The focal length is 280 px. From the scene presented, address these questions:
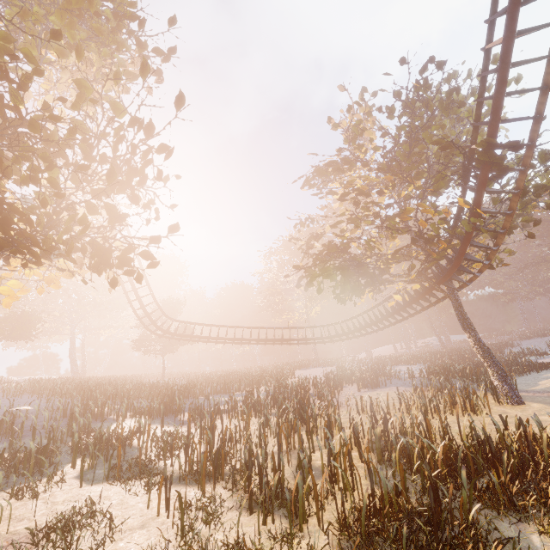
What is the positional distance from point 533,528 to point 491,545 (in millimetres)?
1489

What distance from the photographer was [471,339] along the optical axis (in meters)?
15.5

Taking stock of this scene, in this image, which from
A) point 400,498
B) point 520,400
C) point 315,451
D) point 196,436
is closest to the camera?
point 400,498

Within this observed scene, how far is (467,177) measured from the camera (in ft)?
41.3

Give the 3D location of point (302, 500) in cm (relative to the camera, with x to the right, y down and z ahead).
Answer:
(60, 487, 593)

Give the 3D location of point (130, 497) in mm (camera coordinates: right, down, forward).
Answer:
(-3904, 5989, 7414)

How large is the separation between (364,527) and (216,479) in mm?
4549

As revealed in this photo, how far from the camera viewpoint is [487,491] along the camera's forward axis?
21.4ft

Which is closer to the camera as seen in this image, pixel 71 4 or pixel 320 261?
pixel 71 4

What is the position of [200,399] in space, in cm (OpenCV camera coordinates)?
(-576, 962, 2131)

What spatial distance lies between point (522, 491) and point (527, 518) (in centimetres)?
77

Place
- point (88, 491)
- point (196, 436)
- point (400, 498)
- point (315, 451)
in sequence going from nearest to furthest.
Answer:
point (400, 498)
point (88, 491)
point (315, 451)
point (196, 436)

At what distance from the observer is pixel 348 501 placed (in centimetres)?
652

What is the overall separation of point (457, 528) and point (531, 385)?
62.0 feet

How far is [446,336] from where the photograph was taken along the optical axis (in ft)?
204

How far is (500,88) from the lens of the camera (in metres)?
10.1

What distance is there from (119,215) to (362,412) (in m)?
13.9

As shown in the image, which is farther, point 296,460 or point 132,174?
point 296,460

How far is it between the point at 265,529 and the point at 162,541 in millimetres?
2101

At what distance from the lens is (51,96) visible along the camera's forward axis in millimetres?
8508

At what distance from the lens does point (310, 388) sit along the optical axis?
928 inches

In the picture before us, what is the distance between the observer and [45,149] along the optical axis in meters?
6.19

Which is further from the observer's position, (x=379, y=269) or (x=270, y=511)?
(x=379, y=269)
